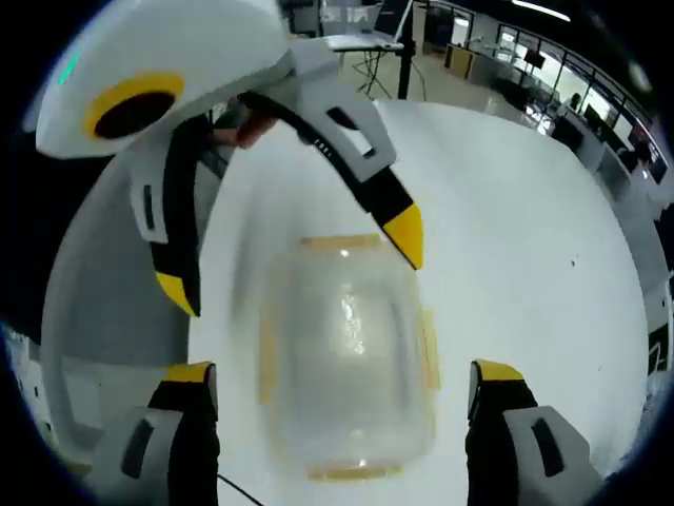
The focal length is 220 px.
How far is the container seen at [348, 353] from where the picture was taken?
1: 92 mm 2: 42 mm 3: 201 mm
3
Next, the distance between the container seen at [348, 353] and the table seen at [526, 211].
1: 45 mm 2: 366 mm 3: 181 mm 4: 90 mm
2
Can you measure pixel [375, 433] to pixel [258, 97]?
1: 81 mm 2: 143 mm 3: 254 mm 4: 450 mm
3
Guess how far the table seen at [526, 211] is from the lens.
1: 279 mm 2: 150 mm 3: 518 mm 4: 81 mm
1
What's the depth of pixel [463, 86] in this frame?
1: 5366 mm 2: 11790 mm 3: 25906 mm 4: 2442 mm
4
